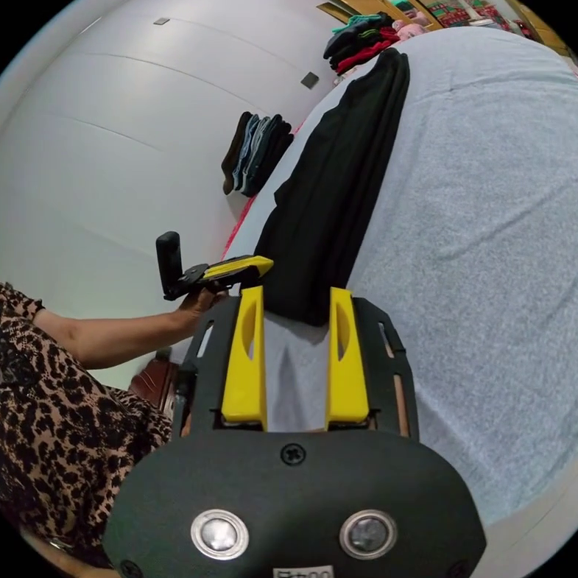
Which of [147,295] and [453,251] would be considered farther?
[147,295]

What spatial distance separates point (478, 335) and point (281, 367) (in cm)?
20.0

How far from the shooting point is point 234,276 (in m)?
0.364

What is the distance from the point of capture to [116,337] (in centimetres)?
33.5

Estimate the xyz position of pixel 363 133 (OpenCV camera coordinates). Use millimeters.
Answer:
(100, -216, 228)

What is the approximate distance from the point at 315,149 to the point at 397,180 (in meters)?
0.294

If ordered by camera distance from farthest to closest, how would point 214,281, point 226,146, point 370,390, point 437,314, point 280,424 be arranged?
1. point 226,146
2. point 214,281
3. point 280,424
4. point 437,314
5. point 370,390

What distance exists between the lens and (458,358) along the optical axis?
0.292 ft

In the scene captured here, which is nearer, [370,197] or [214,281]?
[370,197]

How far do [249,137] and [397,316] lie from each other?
1.056 m

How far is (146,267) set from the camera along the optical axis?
114.8 centimetres

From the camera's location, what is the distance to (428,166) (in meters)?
0.150

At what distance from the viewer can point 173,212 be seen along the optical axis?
1.135m

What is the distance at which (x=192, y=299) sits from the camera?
0.393m

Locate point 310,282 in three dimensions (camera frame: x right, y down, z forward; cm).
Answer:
(2.3, -0.7, 21.7)

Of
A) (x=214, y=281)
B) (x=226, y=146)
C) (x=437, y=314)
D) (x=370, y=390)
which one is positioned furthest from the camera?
(x=226, y=146)

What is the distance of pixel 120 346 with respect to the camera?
0.338 meters

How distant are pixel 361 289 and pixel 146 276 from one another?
4.601ft

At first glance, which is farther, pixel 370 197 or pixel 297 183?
pixel 297 183

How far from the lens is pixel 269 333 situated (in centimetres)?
28.6

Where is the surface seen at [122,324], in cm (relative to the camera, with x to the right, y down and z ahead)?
(-35.6, 6.9, 35.1)

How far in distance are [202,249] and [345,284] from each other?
1248mm

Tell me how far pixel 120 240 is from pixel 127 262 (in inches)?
5.89
